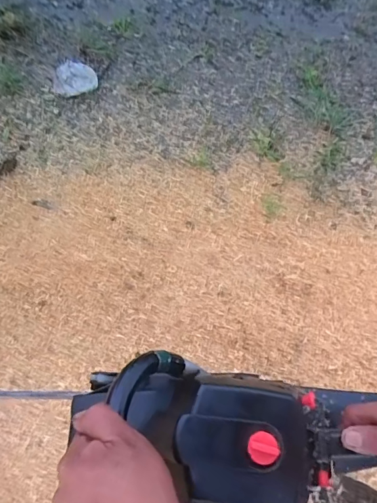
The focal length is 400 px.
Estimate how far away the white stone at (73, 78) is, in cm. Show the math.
Opposite edges: (53, 78), (98, 79)
Physical size ≈ 13.5 cm
Size in pixels = √((98 - 53)² + (79 - 78)²) = 45 px
Distance = focal length · physical size / size in pixels = 400 · 13.5 / 45 = 120.0 cm
